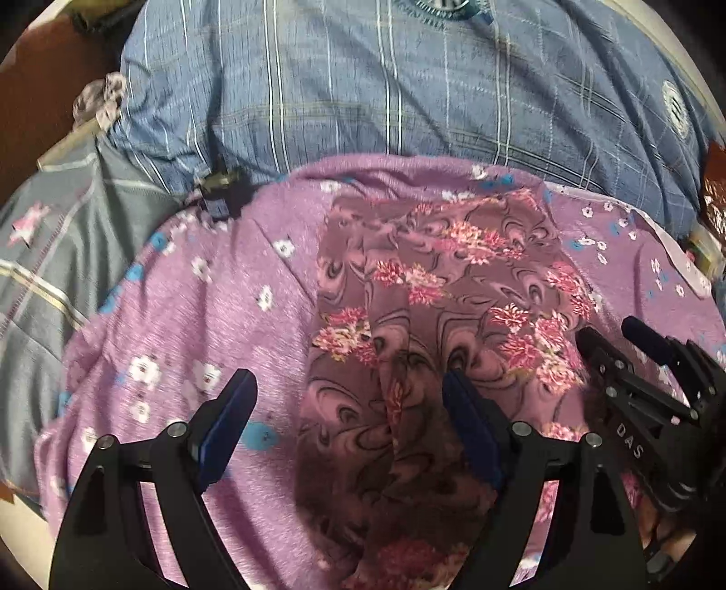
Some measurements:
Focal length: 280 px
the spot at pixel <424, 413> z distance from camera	111mm
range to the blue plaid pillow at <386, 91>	259mm
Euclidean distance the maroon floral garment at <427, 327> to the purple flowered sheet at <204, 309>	170mm
